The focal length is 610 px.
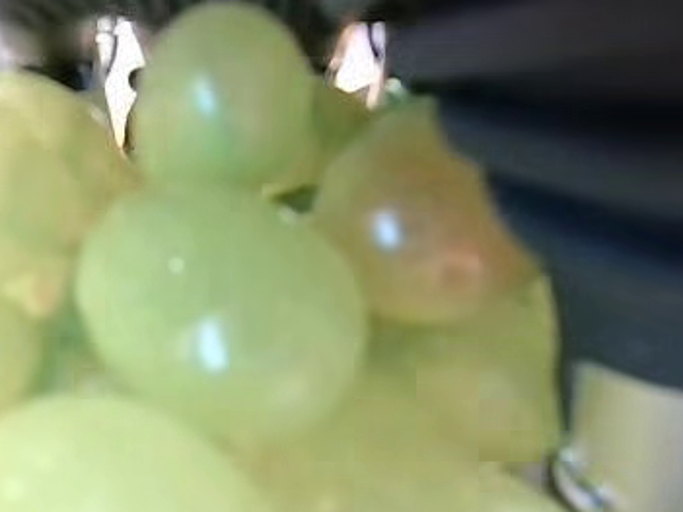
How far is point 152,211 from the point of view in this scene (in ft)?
0.266

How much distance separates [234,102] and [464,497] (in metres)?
0.068

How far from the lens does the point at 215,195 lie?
0.272 feet

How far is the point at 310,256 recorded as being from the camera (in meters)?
0.082

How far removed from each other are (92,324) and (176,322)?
0.015 m

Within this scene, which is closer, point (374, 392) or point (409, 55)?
point (409, 55)

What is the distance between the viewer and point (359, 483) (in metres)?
0.090

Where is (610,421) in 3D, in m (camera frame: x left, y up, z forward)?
(-0.031, -0.020, 0.076)

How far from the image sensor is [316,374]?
0.082 meters

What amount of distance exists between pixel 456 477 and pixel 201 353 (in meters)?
0.045

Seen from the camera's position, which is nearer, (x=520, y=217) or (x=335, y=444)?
(x=520, y=217)

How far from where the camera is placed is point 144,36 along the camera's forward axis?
10.3 cm

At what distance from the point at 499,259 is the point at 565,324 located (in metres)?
0.013

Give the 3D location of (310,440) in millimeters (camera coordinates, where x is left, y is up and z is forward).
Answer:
(4, -28, 89)

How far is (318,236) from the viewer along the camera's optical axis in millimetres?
84

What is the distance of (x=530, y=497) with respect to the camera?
0.096 m
